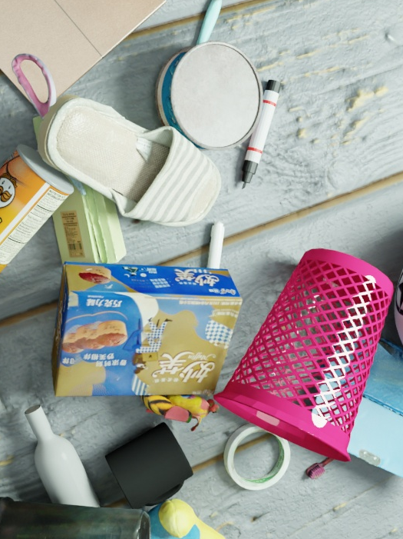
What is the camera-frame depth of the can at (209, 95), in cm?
87.1
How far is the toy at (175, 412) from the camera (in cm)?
90.4
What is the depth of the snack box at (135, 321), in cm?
85.1
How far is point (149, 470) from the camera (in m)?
0.87
